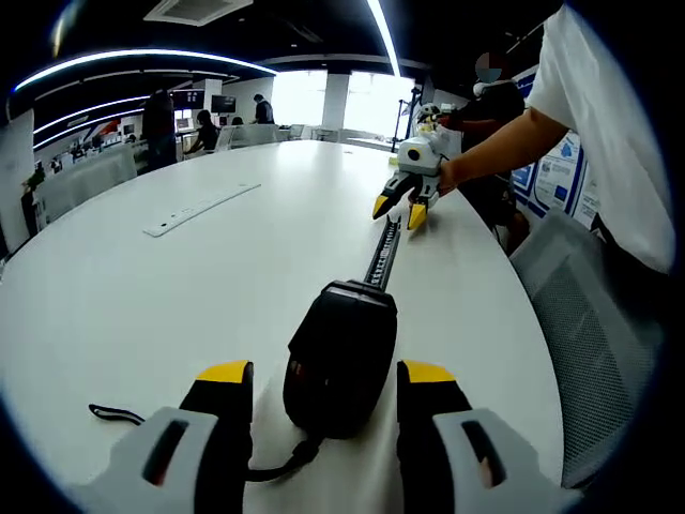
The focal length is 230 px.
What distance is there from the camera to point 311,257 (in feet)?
0.894

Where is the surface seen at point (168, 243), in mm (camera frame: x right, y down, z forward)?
(-237, -25, 257)

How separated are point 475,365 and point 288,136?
5783mm

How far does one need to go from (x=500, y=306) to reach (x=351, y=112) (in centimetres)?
606.4

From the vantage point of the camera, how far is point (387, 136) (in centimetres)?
488.2

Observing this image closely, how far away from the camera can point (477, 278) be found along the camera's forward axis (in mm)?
281

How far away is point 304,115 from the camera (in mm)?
5227

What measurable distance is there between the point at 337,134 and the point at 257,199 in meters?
5.539

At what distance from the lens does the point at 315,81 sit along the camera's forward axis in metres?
4.720

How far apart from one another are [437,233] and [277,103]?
685.2cm

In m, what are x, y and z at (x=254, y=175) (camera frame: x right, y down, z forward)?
(-0.227, -0.242, 0.574)

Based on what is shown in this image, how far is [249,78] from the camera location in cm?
476.1

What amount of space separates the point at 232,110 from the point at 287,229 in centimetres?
436.7

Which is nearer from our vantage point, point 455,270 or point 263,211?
point 455,270

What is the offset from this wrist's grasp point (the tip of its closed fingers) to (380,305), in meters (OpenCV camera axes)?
(0.018, -0.038, -0.013)

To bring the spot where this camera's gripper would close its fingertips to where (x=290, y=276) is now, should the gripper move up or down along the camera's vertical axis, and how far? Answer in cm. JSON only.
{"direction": "up", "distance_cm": 4.2}

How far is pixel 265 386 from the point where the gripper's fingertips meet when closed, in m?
0.062

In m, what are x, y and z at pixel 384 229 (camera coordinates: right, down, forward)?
(0.075, -0.047, 0.333)

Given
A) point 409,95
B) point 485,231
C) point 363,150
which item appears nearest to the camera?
point 485,231

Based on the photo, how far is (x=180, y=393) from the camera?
0.111 metres

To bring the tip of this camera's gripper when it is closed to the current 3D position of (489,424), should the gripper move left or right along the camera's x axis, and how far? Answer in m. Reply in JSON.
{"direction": "right", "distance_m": 0.048}

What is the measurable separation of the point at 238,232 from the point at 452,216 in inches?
18.76

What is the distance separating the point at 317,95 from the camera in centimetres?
491.3

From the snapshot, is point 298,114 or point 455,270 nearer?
point 455,270

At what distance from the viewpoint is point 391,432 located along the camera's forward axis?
115 millimetres

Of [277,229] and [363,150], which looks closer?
[277,229]

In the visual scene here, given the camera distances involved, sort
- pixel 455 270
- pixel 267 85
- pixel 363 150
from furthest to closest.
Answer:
pixel 267 85
pixel 363 150
pixel 455 270
